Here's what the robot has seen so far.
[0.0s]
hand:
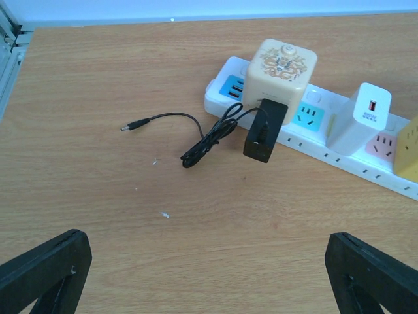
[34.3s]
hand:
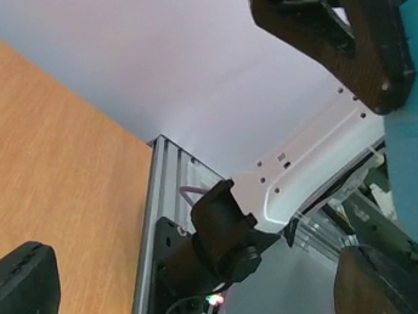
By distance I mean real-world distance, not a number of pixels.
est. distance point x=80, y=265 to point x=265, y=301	312mm
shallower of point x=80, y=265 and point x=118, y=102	point x=80, y=265
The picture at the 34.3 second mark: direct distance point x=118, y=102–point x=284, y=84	276mm
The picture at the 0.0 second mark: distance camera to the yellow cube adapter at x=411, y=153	235mm
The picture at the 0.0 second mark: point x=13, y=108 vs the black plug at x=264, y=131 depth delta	92mm
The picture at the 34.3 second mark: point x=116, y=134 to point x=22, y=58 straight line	180mm
